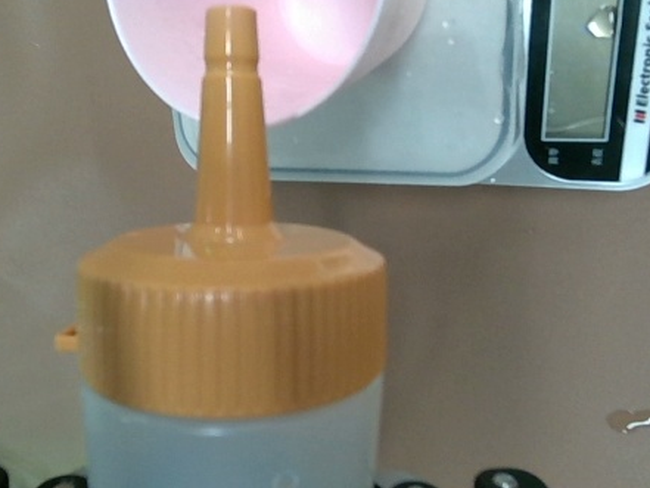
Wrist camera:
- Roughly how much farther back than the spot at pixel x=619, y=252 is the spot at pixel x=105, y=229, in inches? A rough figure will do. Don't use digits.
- Four inches
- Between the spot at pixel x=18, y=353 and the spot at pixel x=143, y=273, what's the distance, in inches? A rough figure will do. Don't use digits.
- Seventeen inches
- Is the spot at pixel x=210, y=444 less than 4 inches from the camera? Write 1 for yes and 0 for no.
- 1
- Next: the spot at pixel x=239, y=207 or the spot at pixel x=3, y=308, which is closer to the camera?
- The spot at pixel x=239, y=207
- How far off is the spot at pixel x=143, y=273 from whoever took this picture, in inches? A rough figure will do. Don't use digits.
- Three inches
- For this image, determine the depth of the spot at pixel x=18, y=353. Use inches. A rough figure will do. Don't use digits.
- Seventeen inches
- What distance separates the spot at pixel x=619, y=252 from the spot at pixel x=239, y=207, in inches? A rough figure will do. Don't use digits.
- Eight inches
